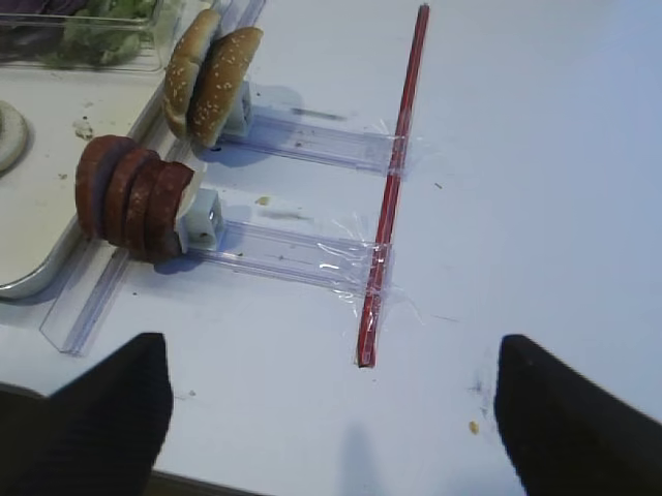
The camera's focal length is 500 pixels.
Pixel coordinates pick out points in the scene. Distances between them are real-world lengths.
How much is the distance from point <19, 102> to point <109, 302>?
It comes to 20.8 cm.
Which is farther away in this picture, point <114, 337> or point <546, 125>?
Point <546, 125>, by depth.
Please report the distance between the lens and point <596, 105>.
45.2 cm or so.
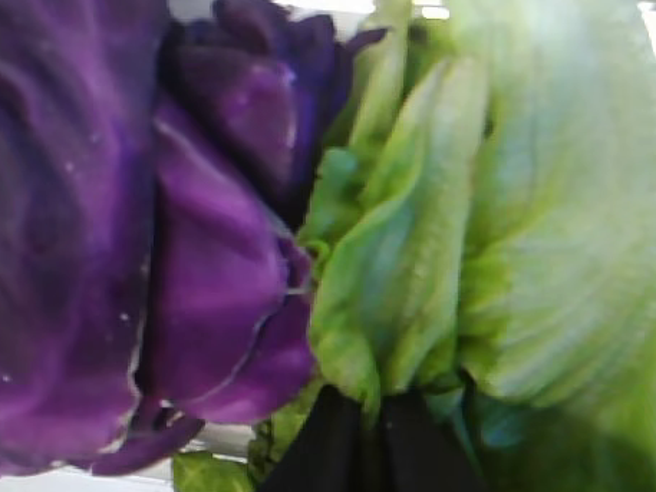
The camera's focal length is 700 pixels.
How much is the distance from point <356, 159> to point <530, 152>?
It comes to 2.6 cm.
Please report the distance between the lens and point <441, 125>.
10.4 cm or so.
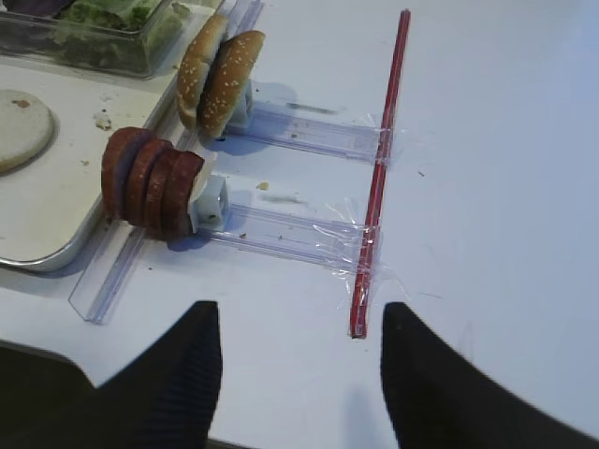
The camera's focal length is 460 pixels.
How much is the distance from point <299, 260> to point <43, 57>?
It comes to 32.6 cm.
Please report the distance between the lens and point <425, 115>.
42.8 cm or so.
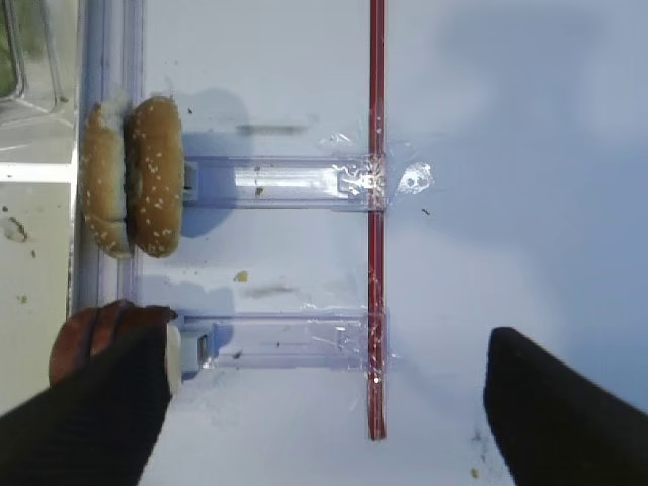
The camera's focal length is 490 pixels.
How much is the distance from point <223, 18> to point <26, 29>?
It comes to 12.9 cm.
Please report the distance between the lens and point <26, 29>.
33.0 cm or so.
